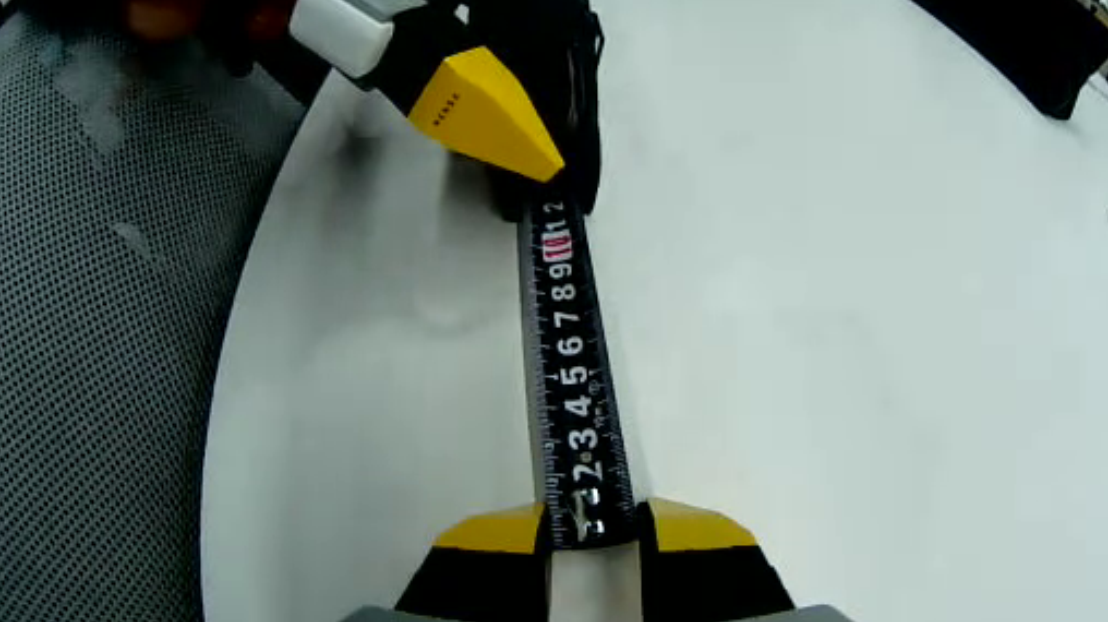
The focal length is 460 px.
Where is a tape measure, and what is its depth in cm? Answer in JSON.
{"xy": [574, 422], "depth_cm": 12.6}
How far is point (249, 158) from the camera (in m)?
0.222
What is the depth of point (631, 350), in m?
0.152
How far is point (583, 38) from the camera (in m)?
0.139
